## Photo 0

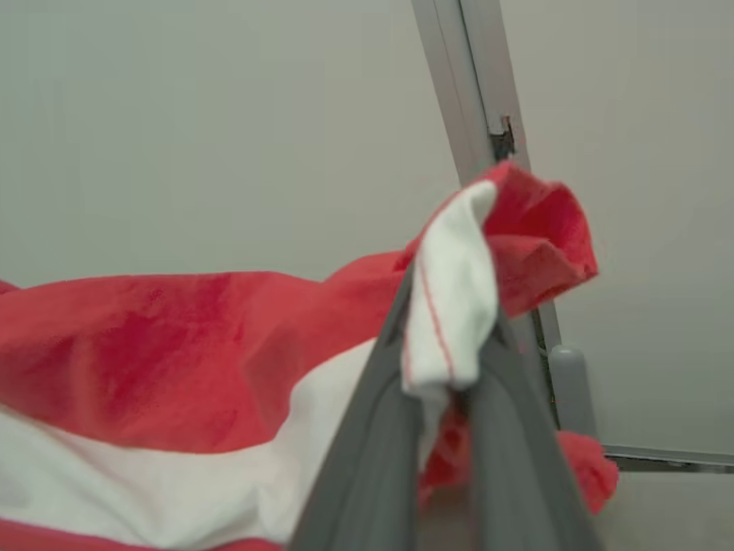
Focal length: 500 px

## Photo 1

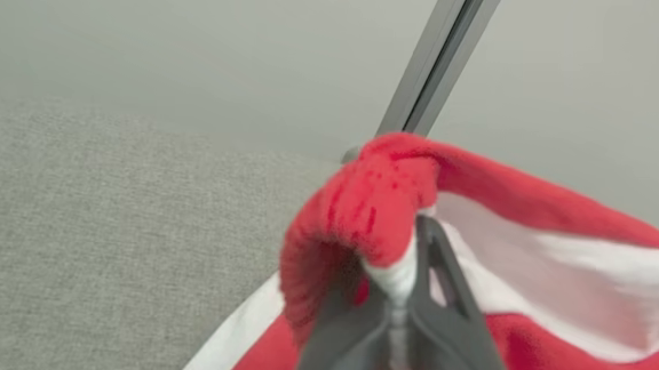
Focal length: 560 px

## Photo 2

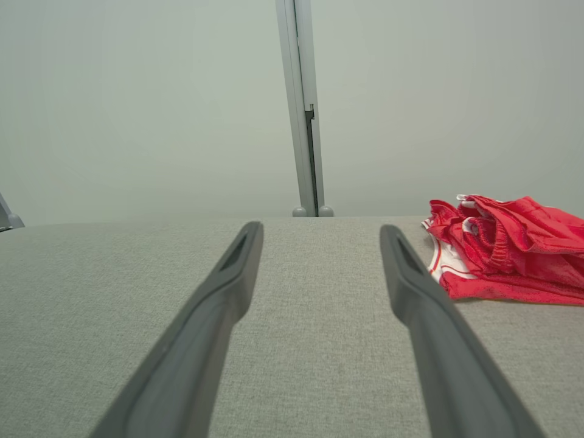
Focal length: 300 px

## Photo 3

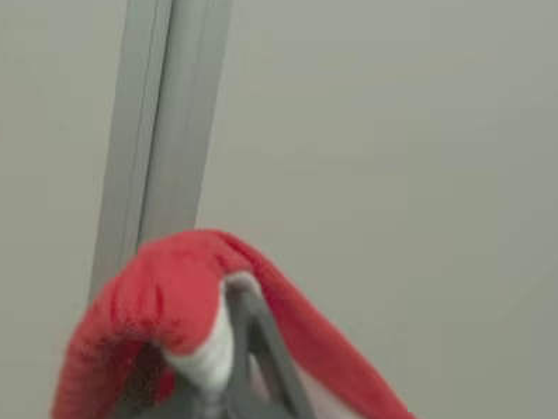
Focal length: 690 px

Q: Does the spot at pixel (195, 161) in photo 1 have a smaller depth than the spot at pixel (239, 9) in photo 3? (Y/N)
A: Y
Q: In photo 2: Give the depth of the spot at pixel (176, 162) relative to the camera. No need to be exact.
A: approximately 83 cm
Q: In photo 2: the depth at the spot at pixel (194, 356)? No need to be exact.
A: approximately 7 cm
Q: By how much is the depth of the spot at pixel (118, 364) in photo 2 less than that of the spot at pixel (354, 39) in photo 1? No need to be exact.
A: 34 cm
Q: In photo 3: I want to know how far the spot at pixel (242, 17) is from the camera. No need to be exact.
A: approximately 46 cm
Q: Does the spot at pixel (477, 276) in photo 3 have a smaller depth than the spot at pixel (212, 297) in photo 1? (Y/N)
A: N
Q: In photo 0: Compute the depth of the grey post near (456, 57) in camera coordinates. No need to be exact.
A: approximately 40 cm
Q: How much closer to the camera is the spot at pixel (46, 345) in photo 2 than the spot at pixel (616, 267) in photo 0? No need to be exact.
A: 14 cm
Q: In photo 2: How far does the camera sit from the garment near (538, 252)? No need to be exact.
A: approximately 25 cm
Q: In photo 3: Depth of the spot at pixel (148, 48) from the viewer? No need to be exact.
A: approximately 43 cm
